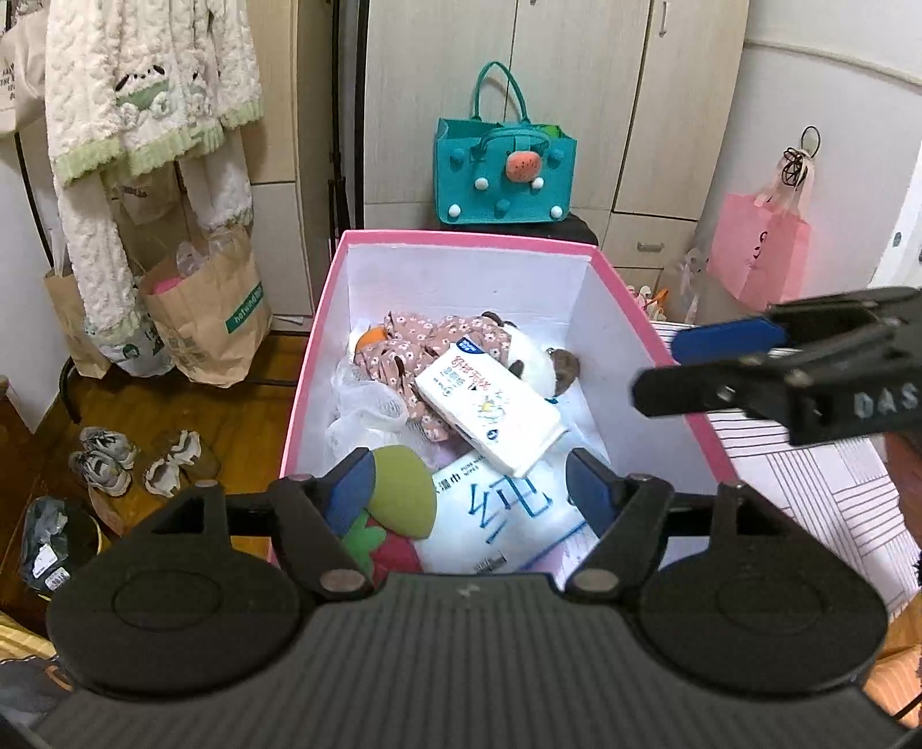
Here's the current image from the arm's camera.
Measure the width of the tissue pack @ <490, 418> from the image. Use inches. 2 in
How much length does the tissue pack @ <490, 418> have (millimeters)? 81 mm
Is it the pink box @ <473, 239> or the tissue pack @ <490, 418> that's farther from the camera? the pink box
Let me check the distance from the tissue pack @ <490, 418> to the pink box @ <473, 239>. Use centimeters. 16 cm
